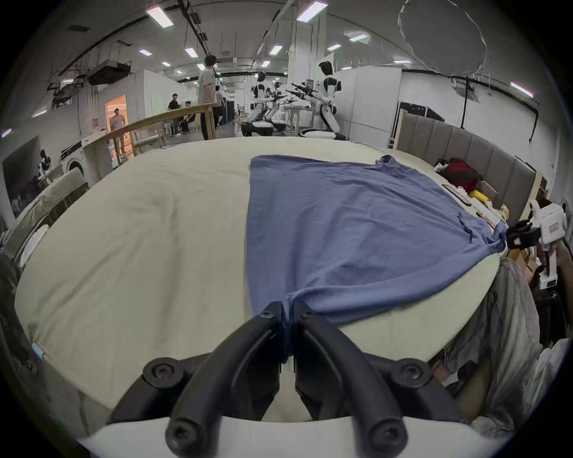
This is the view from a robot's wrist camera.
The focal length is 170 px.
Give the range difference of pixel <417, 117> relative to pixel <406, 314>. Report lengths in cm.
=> 71.2 centimeters.
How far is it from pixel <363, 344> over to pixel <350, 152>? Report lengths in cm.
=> 78.5 centimeters.
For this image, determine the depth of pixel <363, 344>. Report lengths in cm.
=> 10.8 centimeters.
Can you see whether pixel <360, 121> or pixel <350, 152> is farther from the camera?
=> Pixel <360, 121>.
